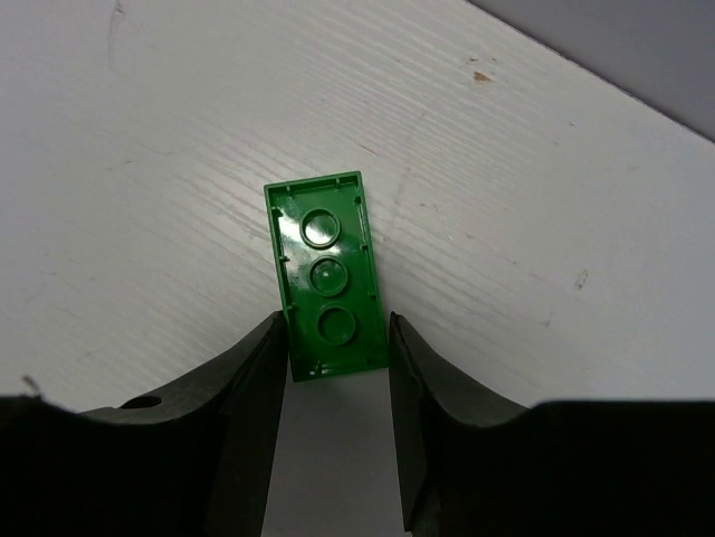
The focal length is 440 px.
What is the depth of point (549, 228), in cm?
15.4
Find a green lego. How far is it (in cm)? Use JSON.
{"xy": [318, 215], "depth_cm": 14.4}
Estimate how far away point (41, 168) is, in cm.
15.5
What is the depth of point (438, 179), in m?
0.154
